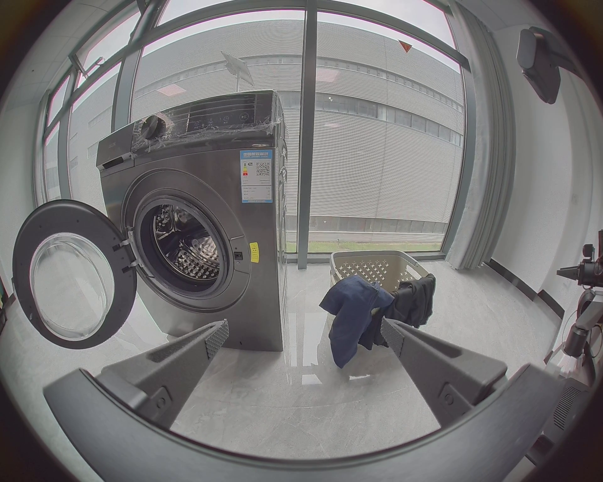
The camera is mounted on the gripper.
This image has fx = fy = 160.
**The drum at (182, 245) and the spot at pixel (199, 152): which is further from the camera? Answer in JSON.**
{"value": "drum at (182, 245)"}

**Tell me how far it is between the drum at (182, 245) and the spot at pixel (196, 154). [cm] Answer in JSON.**
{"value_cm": 48.9}

**Estimate the distance that separates the spot at pixel (244, 148) and the spot at pixel (389, 295). [cm] Answer in JSON.**
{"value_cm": 54.5}

**Find the distance between the spot at pixel (244, 148) and the camera. [cm] Answer in JSON.**
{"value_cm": 29.0}

**How far is the spot at pixel (275, 285) to the spot at pixel (284, 361)? [cm] Answer in JSON.**
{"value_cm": 38.3}

